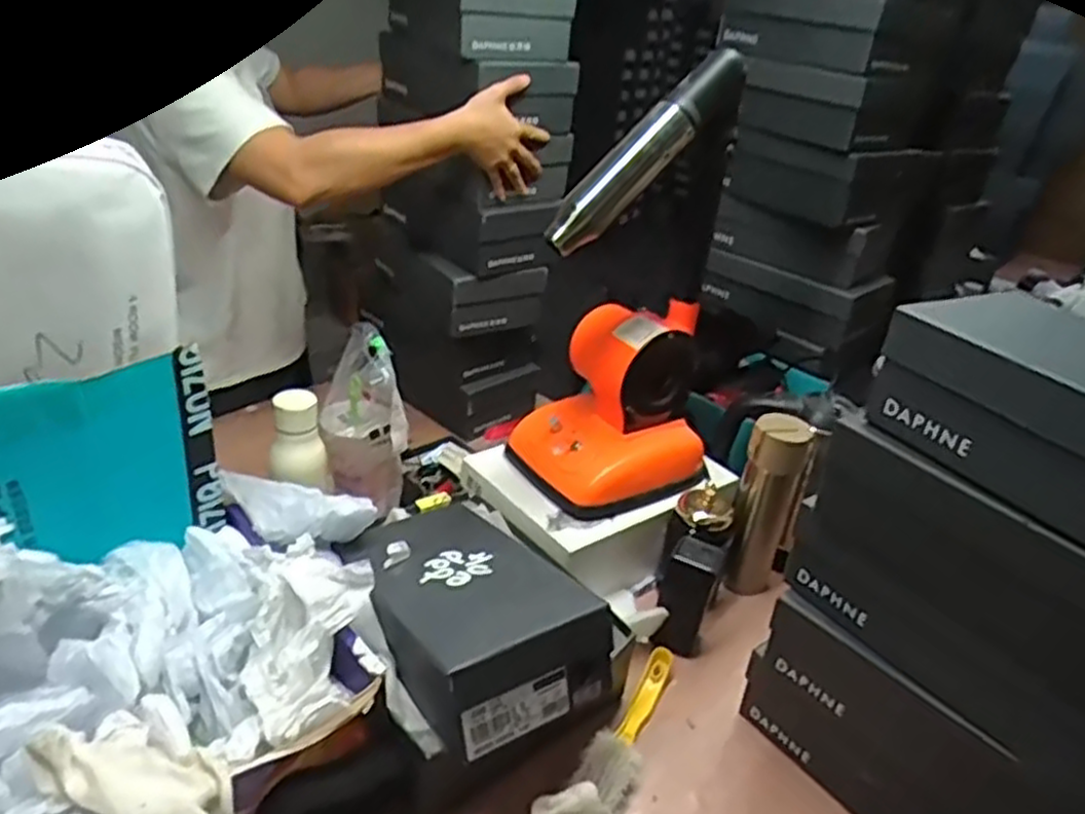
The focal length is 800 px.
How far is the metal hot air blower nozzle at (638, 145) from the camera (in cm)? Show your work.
Edge pixels: (548, 243), (743, 56)
Actual size ≈ 28.0 cm
Size in the image = √((743 - 548)² + (243 - 56)²) = 270 px
Distance from the camera = focal length · actual size / size in the image = 800 · 28.0 / 270 = 83.0 cm
